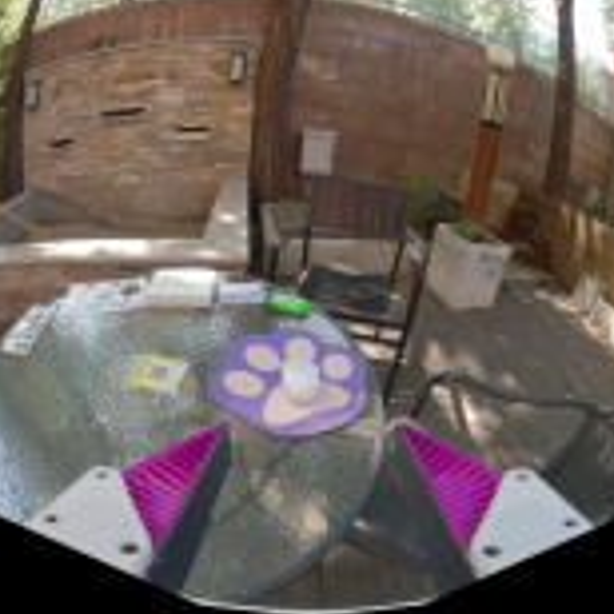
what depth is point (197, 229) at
3.06m
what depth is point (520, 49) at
2.83m
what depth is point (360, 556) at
0.93m
